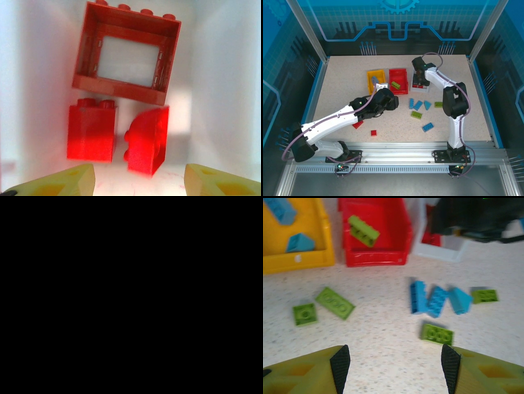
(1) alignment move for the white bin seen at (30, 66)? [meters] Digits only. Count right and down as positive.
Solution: -0.052, -0.054
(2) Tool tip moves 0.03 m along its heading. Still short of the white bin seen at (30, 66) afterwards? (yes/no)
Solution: No
